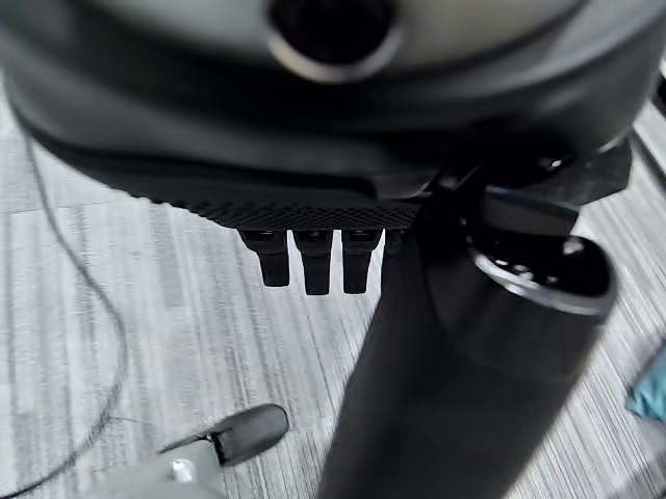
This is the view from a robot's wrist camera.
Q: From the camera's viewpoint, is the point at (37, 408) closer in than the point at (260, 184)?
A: no
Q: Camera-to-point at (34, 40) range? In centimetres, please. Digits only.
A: 4.3
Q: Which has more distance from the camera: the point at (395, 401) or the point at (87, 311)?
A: point at (87, 311)
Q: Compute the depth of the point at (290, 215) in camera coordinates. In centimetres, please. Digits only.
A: 8.1
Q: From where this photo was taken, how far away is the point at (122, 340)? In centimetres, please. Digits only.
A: 57.0
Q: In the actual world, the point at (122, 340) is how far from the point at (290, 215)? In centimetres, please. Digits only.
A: 64.6
